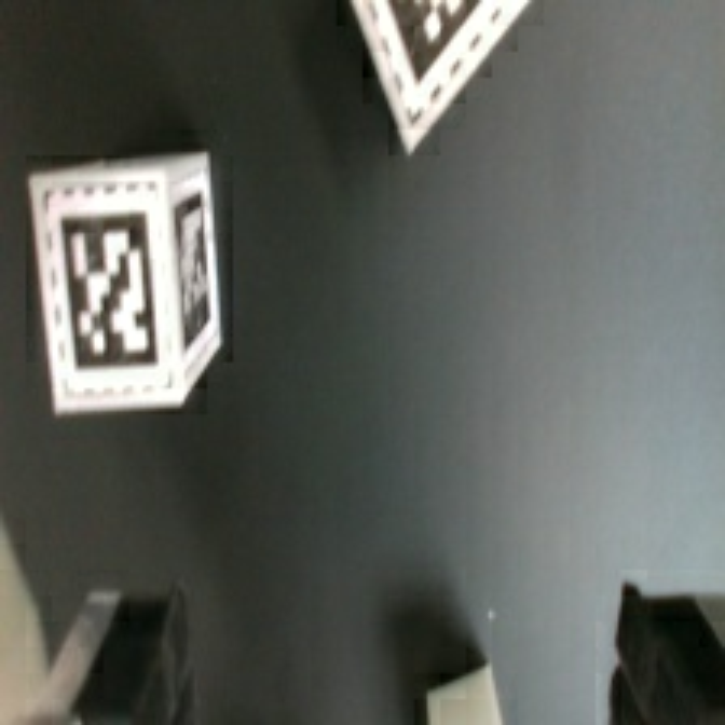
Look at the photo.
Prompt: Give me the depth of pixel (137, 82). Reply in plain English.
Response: From the lens, pixel (137, 82) is about 138 millimeters away.

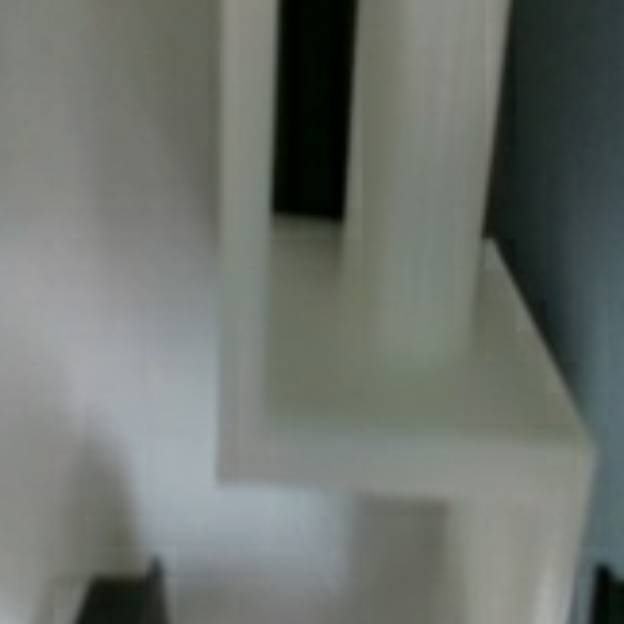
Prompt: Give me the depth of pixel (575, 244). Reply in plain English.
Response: From the lens, pixel (575, 244) is about 82 millimeters away.

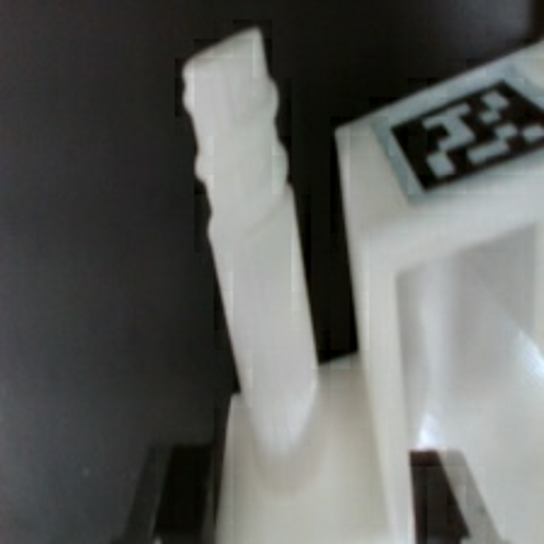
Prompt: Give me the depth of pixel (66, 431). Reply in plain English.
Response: From the lens, pixel (66, 431) is about 100 millimeters away.

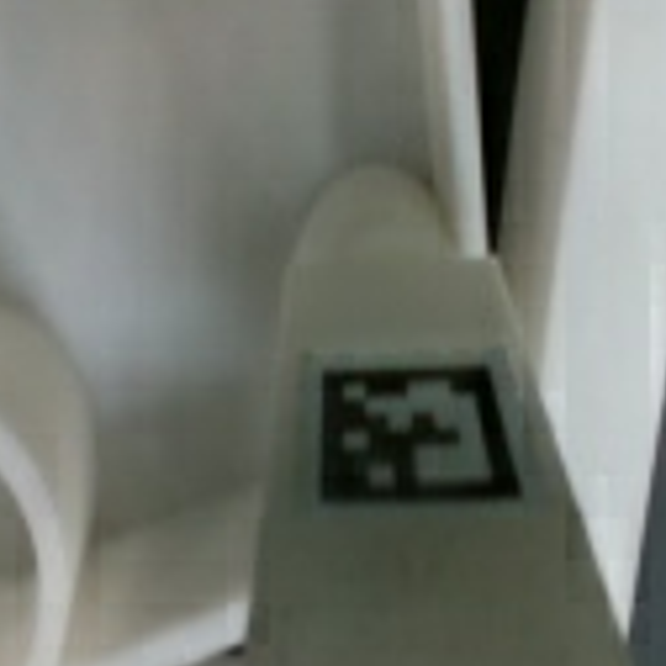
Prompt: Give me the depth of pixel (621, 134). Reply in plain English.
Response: From the lens, pixel (621, 134) is about 122 millimeters away.

